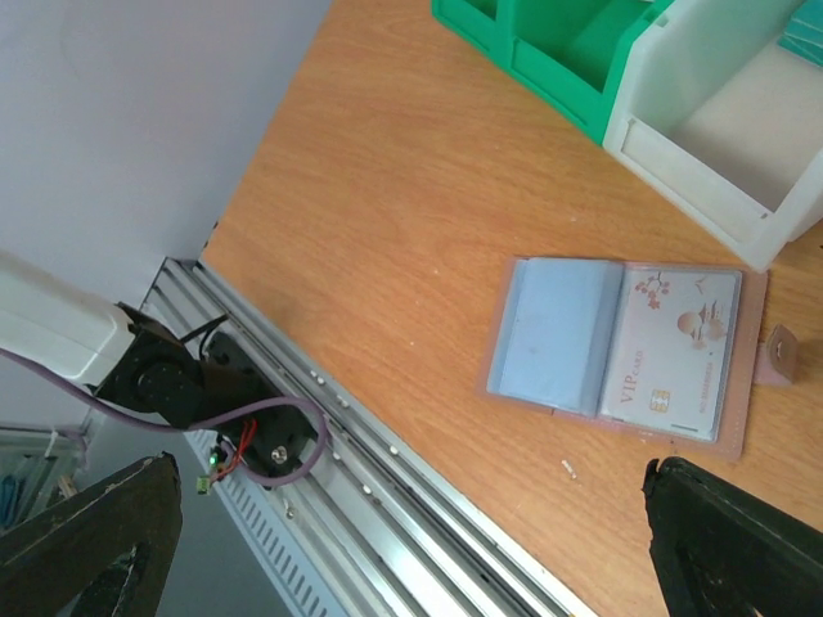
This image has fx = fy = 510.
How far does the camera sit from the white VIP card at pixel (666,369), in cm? 27.9 centimeters
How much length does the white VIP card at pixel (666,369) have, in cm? 9.3 centimeters
